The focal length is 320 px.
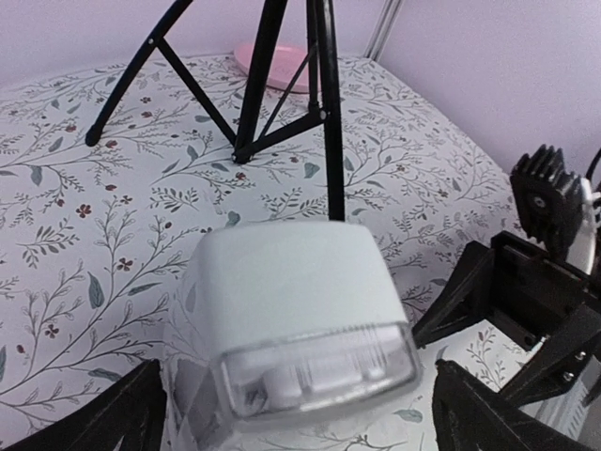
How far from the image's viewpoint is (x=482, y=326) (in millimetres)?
306

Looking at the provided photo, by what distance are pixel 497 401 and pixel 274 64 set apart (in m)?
0.618

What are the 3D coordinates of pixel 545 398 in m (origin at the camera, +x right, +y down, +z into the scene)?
(0.146, 0.104, 0.129)

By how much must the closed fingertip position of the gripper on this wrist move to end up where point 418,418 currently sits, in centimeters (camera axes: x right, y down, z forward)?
(10.3, 11.7, 13.2)

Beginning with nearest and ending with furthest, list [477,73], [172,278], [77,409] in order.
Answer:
[77,409], [172,278], [477,73]

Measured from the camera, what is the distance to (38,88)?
36.6 cm

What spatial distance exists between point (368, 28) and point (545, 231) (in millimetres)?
787

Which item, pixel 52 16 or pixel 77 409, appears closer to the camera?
pixel 77 409

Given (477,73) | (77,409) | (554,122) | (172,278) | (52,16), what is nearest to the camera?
(77,409)

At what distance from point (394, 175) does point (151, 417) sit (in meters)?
0.422

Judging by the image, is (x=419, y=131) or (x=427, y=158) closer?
(x=427, y=158)

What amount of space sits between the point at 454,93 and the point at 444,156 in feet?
0.867

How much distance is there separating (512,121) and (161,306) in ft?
2.382

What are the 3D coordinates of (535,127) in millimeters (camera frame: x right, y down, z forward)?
(502, -198, 527)

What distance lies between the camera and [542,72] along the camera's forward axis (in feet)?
1.560

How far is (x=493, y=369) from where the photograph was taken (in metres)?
0.271

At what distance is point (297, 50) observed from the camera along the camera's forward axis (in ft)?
1.990

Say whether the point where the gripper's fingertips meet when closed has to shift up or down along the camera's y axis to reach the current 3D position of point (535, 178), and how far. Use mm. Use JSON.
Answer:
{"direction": "up", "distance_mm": 72}

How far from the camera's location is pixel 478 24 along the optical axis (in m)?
0.551

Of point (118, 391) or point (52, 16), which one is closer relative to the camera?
point (118, 391)

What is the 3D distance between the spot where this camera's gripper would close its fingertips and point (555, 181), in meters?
0.139

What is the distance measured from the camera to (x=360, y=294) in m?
0.058

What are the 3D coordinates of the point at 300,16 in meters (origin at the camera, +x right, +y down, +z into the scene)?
(0.007, -0.447, 0.602)

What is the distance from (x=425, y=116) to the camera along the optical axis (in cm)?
61.9

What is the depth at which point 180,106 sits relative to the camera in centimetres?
41.3

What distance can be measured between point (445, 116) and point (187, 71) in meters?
0.594

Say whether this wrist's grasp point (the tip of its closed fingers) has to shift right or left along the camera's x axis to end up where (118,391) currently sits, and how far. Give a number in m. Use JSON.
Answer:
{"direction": "left", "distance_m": 0.049}
